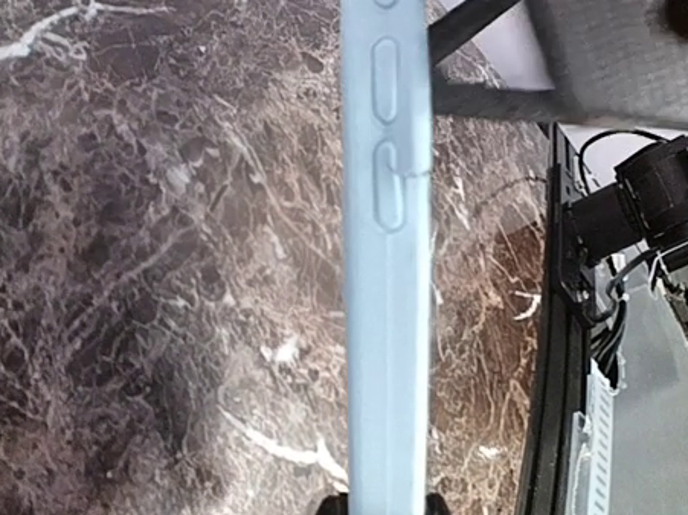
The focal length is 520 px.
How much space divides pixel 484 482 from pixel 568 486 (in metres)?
0.103

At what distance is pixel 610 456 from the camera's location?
0.370 metres

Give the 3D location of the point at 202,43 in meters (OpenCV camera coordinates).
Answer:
(-0.070, -0.103, 0.234)

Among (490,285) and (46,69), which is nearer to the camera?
(46,69)

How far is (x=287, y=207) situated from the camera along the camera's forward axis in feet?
0.765

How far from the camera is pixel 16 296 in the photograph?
0.137 m

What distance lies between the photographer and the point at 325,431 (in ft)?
0.655

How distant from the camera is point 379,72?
66 mm

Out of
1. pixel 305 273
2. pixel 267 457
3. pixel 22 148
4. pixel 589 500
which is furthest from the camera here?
pixel 589 500

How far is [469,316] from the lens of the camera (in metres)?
0.303

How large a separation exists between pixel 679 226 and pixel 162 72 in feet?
1.326

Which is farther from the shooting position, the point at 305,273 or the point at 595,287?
the point at 595,287

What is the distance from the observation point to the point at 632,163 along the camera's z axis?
402mm

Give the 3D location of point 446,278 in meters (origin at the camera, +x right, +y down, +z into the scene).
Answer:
(0.059, 0.012, 0.300)

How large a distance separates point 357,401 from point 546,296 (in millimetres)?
356

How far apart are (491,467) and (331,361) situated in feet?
0.391

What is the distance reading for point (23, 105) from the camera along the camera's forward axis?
0.519ft

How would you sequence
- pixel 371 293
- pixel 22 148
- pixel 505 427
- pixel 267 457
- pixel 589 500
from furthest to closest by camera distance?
pixel 589 500
pixel 505 427
pixel 267 457
pixel 22 148
pixel 371 293

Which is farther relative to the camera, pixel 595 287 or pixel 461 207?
pixel 595 287

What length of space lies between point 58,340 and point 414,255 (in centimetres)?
12.4

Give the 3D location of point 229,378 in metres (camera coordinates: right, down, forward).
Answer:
(-0.041, 0.043, 0.180)

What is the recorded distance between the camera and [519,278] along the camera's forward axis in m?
0.371

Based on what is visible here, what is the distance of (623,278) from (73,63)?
1.737 feet
